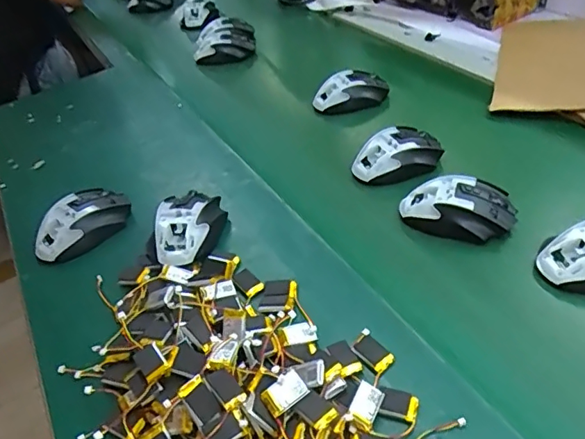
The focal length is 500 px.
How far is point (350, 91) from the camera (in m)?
0.749
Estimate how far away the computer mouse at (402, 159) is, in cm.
62.7
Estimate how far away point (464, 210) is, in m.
0.516
